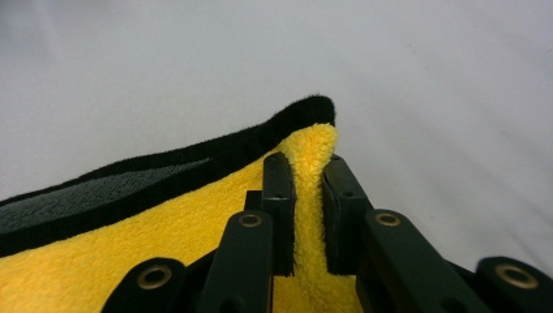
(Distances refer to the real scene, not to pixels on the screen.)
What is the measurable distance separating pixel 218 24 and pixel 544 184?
21.8 cm

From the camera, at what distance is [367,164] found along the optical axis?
0.15m

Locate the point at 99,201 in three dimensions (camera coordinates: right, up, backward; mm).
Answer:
(-70, -18, -112)

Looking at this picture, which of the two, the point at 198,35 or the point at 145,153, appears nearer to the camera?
the point at 145,153

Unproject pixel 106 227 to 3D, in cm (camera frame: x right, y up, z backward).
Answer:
(-6.1, -2.6, -10.2)

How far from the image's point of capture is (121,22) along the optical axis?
0.20m

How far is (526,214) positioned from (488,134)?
46 mm

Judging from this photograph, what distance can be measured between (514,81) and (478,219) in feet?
0.34

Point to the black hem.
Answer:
(214,153)

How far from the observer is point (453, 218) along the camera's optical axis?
136 mm

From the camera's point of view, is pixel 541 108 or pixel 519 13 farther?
pixel 519 13

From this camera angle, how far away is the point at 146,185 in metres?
0.11

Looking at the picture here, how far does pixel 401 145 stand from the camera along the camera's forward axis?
0.15 m

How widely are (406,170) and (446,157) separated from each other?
25 millimetres

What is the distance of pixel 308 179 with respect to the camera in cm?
9.0

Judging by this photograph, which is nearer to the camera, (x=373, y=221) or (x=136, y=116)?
(x=373, y=221)

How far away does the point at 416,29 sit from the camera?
201 mm

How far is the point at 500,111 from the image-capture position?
0.17 metres
